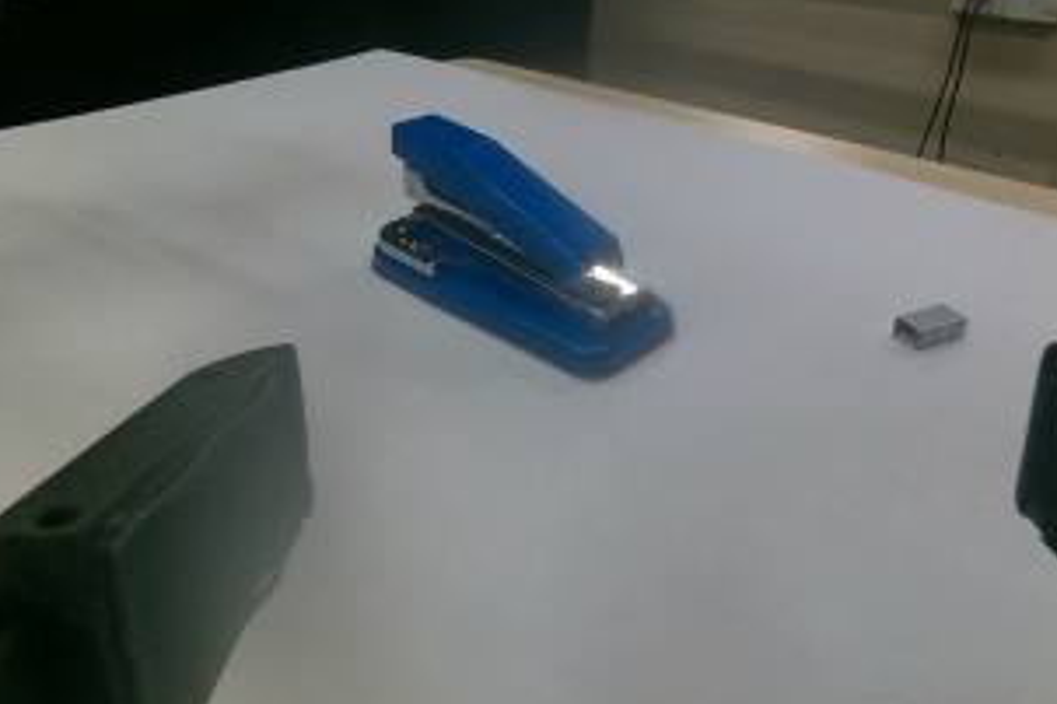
The small grey staple block located at (932, 327) is the destination. Which way should the blue stapler be pushed: left or right? right
Is the blue stapler slimmer than 3 cm? (yes/no) no
